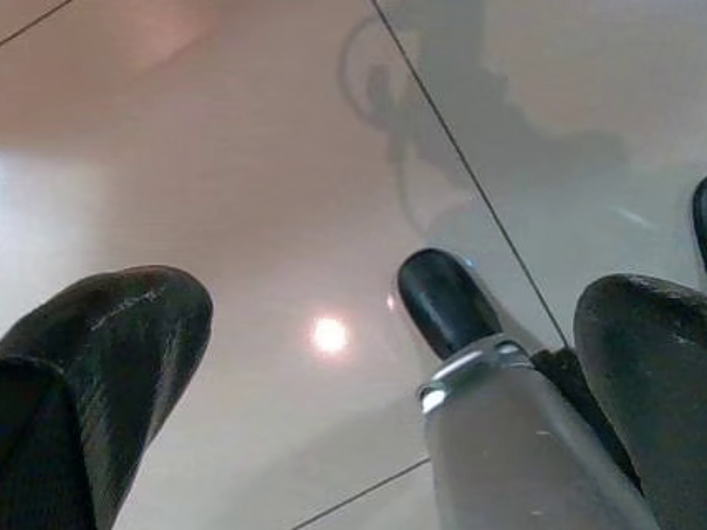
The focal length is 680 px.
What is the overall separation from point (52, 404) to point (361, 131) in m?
0.612

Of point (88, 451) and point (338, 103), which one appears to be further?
point (338, 103)

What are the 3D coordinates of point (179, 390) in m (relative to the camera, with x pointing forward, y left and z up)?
(0.102, 0.026, -0.019)

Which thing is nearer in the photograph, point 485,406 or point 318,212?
point 485,406

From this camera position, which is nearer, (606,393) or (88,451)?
(88,451)

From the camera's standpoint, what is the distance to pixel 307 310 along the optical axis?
685 millimetres

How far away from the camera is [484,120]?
0.653 metres

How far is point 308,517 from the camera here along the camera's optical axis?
27.92 inches

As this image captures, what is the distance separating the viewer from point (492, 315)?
66.5 centimetres

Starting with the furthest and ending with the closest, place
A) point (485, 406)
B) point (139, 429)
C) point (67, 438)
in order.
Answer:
point (485, 406) > point (139, 429) > point (67, 438)

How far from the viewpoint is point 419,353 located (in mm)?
685

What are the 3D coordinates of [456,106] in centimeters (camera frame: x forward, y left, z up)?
(65.3, -9.9, 15.3)

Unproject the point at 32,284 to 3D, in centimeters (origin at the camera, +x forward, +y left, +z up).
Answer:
(69.8, 33.7, -2.0)

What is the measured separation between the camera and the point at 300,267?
26.74 inches

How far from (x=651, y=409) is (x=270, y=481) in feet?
2.168

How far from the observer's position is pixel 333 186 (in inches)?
26.22

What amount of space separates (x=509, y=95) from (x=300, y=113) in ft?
0.663

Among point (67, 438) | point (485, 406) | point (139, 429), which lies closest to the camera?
point (67, 438)

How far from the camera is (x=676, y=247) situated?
25.93 inches

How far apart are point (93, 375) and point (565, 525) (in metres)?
0.143

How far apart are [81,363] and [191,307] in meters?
0.034

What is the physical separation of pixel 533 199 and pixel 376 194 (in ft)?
0.502

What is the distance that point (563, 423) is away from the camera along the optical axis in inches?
8.88
